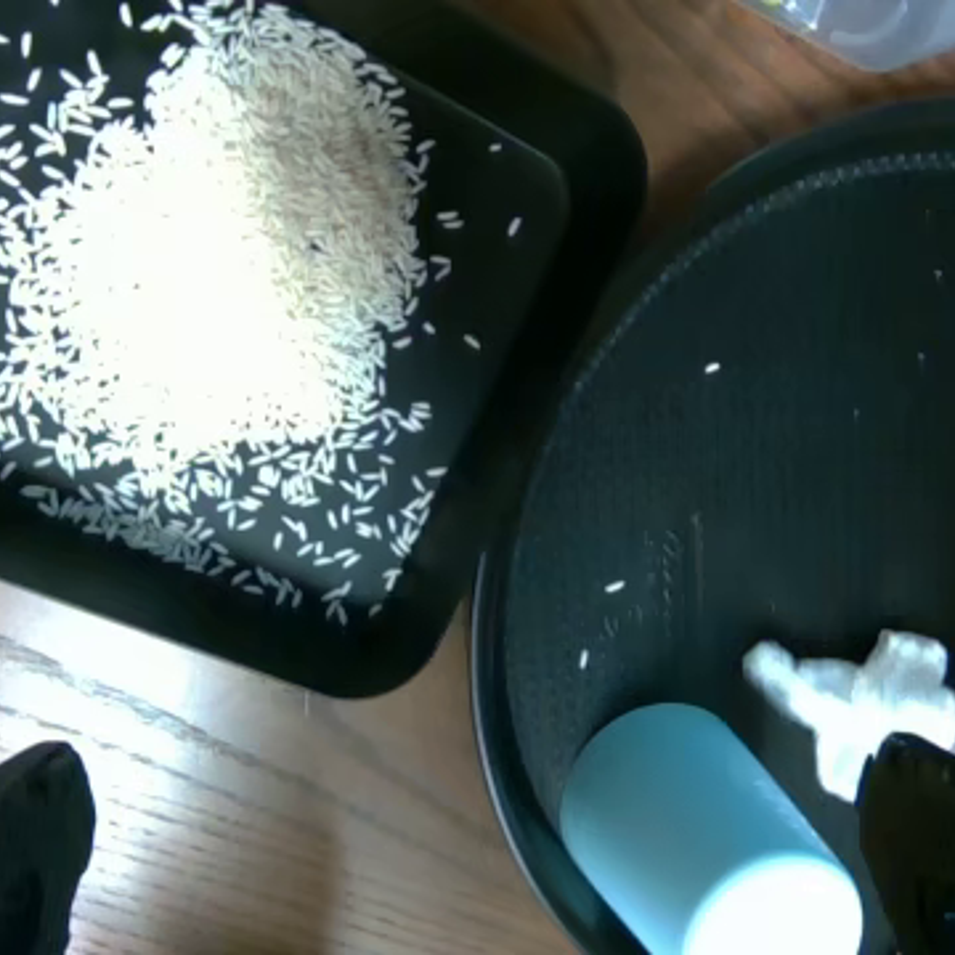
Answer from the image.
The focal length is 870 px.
how much further does the gripper need to advance to be level with the pale blue cup @ <704, 860>
A: 16.9 cm
B: 10.3 cm
-> B: 10.3 cm
Must the end effector translate rightward to align with the pale blue cup @ <704, 860>?
A: Yes
B: No
-> A: Yes
